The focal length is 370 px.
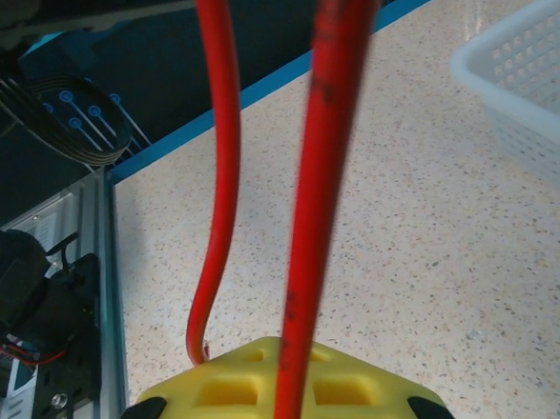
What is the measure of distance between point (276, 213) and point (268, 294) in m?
0.100

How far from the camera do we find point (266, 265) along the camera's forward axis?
0.375 m

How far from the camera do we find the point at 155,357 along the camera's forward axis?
1.154ft

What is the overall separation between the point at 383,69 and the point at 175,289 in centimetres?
39.5

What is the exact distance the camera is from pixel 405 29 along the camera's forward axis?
562 mm

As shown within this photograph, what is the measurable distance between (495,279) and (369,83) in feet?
1.055

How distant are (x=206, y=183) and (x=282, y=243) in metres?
0.170

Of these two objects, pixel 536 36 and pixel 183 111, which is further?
pixel 183 111

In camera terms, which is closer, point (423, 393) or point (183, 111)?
point (423, 393)

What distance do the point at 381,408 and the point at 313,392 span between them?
13mm

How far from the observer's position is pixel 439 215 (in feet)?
1.107

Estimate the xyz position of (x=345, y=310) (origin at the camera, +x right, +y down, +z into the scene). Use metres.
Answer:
(0.055, 0.085, 0.312)

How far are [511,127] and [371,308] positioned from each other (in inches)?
7.07

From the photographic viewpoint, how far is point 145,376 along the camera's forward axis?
34.3cm

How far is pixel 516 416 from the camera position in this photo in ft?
0.739

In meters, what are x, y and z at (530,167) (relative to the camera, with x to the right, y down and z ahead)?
(0.214, -0.036, 0.316)

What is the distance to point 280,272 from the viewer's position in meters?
0.363

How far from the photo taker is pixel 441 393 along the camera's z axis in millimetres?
248

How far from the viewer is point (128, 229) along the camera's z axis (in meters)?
0.503

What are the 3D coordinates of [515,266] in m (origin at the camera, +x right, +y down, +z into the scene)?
(0.181, 0.044, 0.283)

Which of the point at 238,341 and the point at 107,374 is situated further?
the point at 107,374

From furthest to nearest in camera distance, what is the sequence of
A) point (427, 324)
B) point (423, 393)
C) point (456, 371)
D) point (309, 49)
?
point (309, 49) > point (427, 324) > point (456, 371) > point (423, 393)

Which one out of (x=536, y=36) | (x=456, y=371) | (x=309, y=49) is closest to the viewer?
(x=456, y=371)
